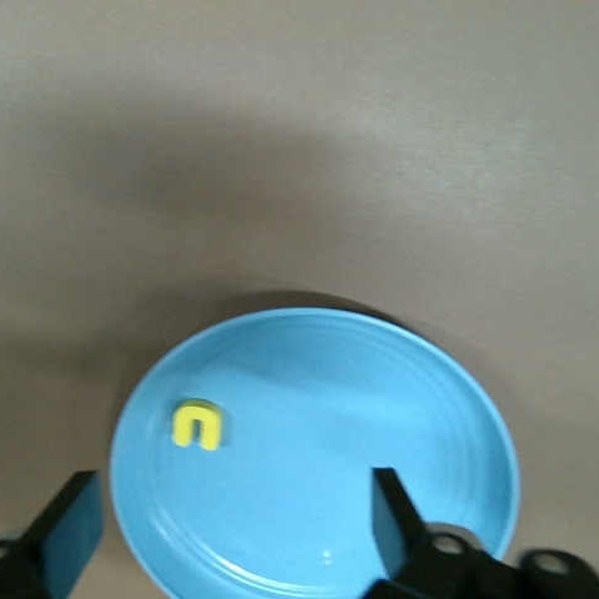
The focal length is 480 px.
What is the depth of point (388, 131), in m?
0.21
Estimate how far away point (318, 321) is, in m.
0.22
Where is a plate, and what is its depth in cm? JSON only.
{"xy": [366, 431], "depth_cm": 24.5}
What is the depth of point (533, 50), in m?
0.20
